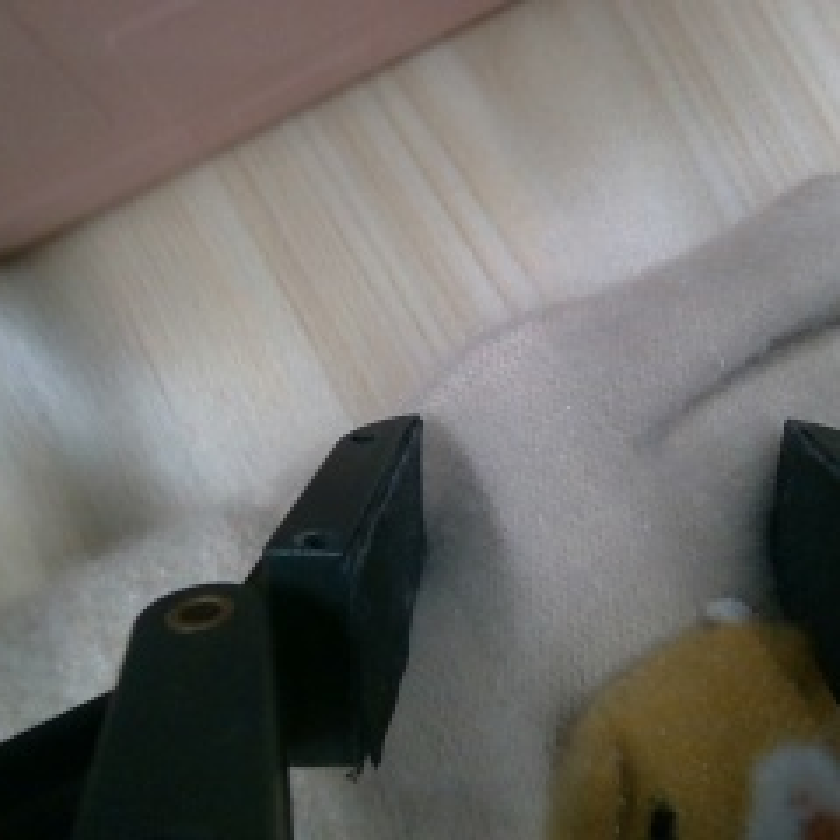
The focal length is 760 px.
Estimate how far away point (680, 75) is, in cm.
14.2
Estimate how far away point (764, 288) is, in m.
0.106
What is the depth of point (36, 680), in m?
0.094
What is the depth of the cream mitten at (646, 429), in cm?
10.3
